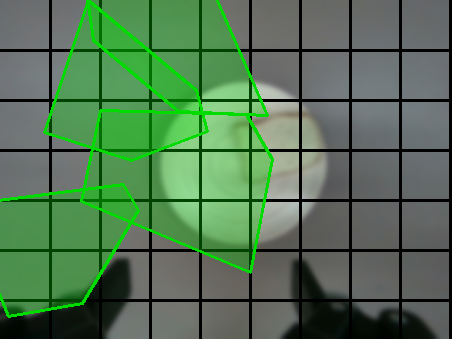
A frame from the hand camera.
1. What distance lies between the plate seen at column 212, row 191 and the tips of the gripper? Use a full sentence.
The gap between the jaw tips and the plate seen at column 212, row 191 is about 14.8 inches.
